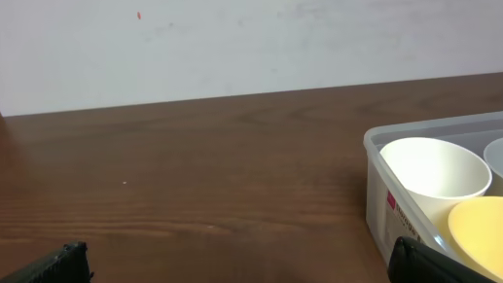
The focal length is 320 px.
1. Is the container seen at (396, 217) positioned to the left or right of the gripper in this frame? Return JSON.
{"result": "right"}
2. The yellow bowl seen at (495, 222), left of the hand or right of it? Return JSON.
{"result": "right"}
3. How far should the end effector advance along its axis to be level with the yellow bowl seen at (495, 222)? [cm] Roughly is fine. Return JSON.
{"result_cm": 9}
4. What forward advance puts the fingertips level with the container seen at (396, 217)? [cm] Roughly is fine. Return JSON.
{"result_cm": 10}
